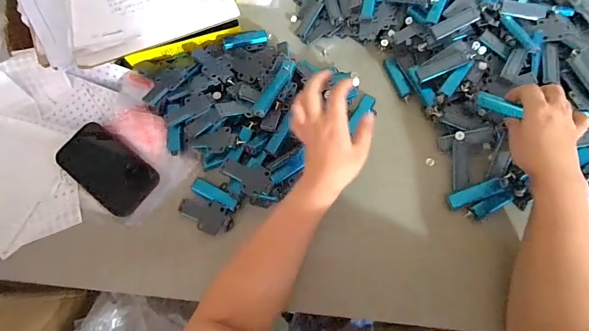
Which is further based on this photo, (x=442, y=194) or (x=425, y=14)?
(x=425, y=14)

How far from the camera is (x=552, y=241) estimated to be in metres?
0.360

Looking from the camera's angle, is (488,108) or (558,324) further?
(488,108)

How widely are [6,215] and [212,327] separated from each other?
38.1 centimetres

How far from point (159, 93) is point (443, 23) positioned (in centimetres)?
45.0

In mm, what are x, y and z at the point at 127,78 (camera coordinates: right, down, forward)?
(-283, -149, 568)

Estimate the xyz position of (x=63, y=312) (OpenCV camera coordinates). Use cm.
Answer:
(-49.2, 31.2, 73.6)

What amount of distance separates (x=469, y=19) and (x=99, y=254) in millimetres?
636

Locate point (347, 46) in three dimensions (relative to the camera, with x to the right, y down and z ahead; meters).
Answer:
(0.094, -0.210, 0.570)

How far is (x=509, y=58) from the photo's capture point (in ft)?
1.541

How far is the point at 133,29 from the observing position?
1.506 feet

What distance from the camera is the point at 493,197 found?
1.447 feet

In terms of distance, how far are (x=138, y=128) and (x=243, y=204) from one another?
19.9cm

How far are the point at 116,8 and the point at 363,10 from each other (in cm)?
37.5

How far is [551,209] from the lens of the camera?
0.362 m

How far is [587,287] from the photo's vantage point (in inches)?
13.32

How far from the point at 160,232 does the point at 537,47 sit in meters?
0.606

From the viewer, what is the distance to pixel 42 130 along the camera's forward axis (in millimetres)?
521

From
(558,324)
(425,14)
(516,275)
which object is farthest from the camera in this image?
(425,14)

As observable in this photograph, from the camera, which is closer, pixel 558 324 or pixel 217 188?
pixel 558 324

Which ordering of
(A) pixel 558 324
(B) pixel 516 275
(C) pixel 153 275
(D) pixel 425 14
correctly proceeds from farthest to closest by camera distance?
(D) pixel 425 14 > (C) pixel 153 275 > (B) pixel 516 275 > (A) pixel 558 324

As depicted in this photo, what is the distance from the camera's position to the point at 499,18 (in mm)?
496

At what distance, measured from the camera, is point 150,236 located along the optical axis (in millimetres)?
475
